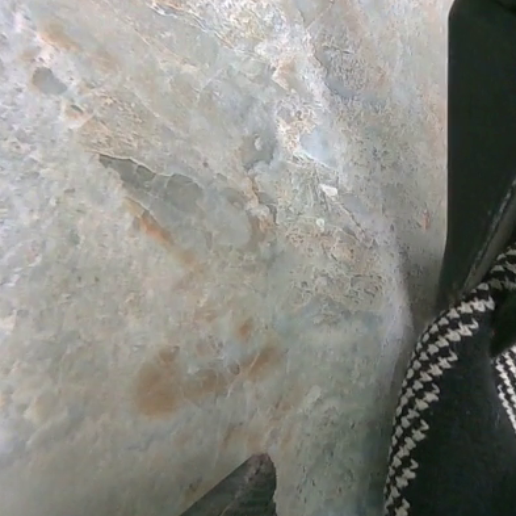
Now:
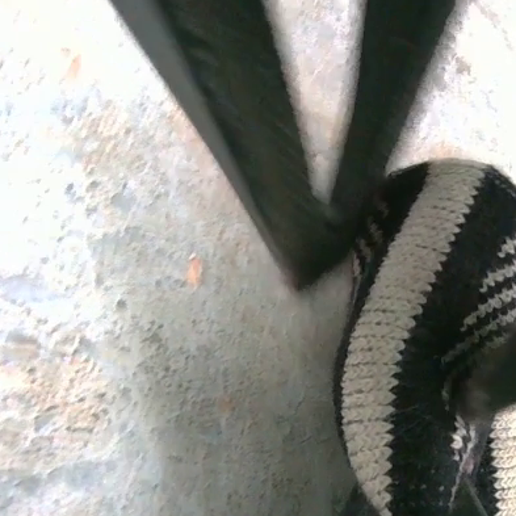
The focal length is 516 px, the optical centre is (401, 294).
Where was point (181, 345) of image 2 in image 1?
[416, 263]
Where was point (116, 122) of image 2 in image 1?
[397, 118]
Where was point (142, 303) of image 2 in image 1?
[401, 231]
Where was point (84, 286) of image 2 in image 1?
[377, 211]
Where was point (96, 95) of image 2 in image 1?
[390, 99]
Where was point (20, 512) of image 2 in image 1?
[342, 328]
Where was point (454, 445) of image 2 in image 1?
moved
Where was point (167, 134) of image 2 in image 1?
[419, 133]
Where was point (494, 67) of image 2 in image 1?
out of view
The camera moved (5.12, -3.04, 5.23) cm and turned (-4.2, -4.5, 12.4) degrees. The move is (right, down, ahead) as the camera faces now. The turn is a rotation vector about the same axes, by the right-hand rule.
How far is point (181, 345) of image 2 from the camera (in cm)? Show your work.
Match in image 1: (416, 263)
Lens distortion: small
Without the rotation = (416, 263) rotated by (4.2, 4.5, -12.4) degrees = (445, 218)
Parallax in x = 445 - 181 = 264 px
Pixels from centre = 445 - 401 = 44 px
Depth = (focal length · move right - pixels from centre · move ahead) / parallax = (516 · 5.12 - 44 · 5.23) / 264 = (2641.92 - 230.12) / 264 = 2411.8 / 264 = 9.1 cm
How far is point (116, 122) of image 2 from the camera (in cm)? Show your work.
Match in image 1: (397, 118)
Lens distortion: small
Without the rotation = (397, 118) rotated by (4.2, 4.5, -12.4) degrees = (395, 76)
Parallax in x = 395 - 116 = 279 px
Pixels from centre = 395 - 401 = -6 px
Depth = (focal length · move right - pixels from centre · move ahead) / parallax = (516 · 5.12 - (-6) · 5.23) / 279 = (2641.92 - (-31.38)) / 279 = 2673.3 / 279 = 9.6 cm
